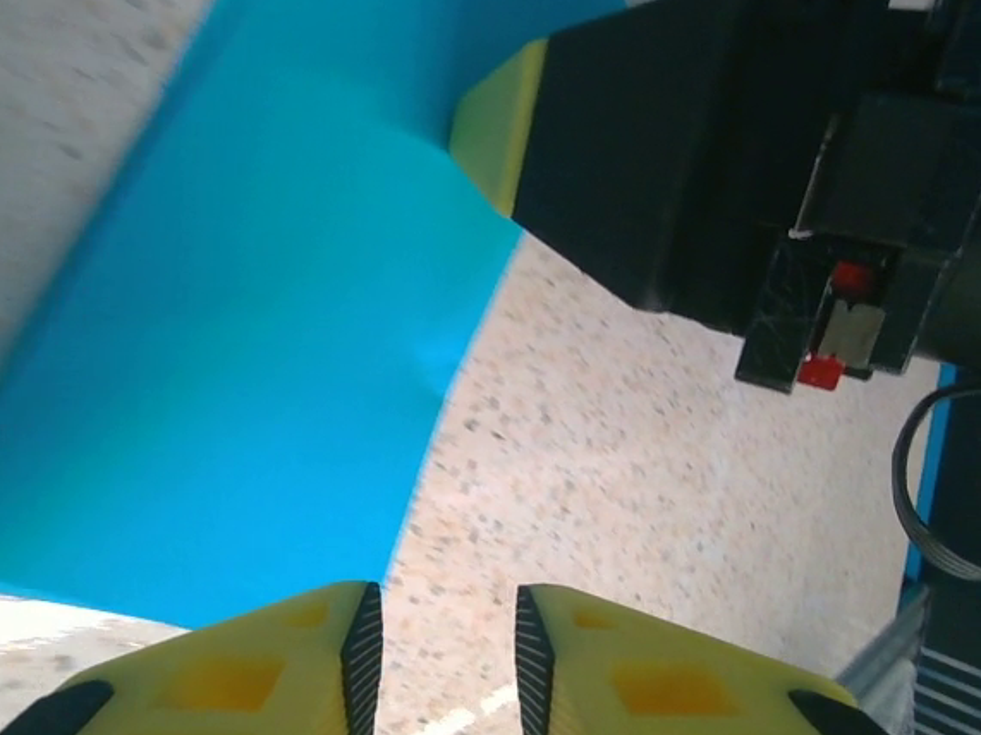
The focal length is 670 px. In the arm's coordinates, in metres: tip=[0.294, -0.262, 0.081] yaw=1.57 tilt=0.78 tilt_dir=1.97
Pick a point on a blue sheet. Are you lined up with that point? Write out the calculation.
Blue sheet: at (196, 445)
Going straight down, the gripper lands at: (232, 479)
Error right in the picture: about -0.007 m
Error up in the picture: about 0.009 m
Picture right, in the arm's axes = (cos(yaw), sin(yaw)) = (cos(1.57), sin(1.57)) = (0.001, 1.000)
Picture up, in the arm's axes = (-sin(yaw), cos(yaw)) = (-1.000, 0.001)
Move = error right * picture right + error up * picture up = -0.007 * (0.001, 1.000) + 0.009 * (-1.000, 0.001) = (-0.009, -0.007) m
Goal = tip + move = (0.294, -0.262) + (-0.009, -0.007) = (0.285, -0.269) m
Distance to move = sqrt((-0.009)^2 + (-0.007)^2) = 0.011 m
Lined up (within 0.02 m)? 0.011 < 0.02, so yes
